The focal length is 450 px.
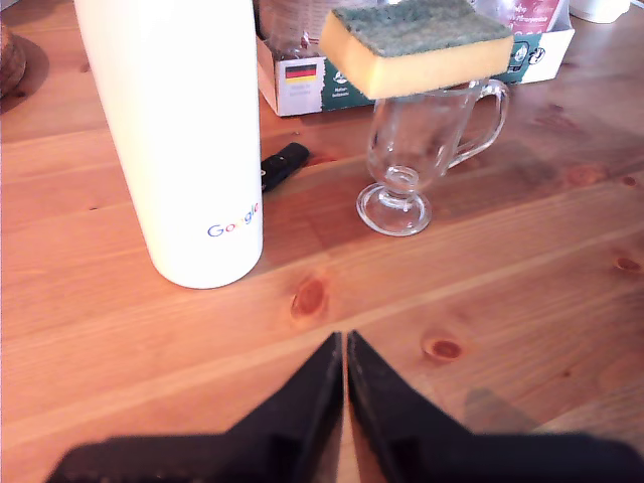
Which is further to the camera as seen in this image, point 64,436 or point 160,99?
point 64,436

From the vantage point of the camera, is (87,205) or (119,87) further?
(87,205)

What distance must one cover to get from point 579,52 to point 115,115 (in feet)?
1.82

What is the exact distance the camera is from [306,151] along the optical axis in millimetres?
369

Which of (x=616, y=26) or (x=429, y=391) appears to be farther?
(x=616, y=26)

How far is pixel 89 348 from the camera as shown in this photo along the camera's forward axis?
0.25 metres

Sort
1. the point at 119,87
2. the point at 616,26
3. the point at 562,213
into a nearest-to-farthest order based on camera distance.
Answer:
the point at 119,87
the point at 562,213
the point at 616,26

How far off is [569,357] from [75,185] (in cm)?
34.9

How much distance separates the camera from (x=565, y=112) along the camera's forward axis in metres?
0.46

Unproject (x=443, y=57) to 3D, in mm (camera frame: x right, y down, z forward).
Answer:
(53, -94, 222)

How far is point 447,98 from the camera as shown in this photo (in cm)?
26.0

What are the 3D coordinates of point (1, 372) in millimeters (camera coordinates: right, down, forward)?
(-173, 64, 237)

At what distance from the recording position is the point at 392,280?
0.981ft

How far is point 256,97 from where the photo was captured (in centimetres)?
22.0

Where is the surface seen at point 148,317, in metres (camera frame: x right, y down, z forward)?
(-0.108, 0.039, 0.266)

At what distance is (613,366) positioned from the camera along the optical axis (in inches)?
10.68

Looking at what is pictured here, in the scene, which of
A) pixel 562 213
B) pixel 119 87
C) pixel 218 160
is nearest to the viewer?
pixel 119 87

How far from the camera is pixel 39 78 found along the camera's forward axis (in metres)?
0.42

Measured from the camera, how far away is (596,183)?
38.5cm

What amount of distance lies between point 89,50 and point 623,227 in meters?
0.37

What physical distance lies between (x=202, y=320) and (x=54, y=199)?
0.15 meters

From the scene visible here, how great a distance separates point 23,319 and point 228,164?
0.498 ft

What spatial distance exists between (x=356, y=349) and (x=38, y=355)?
0.21 m
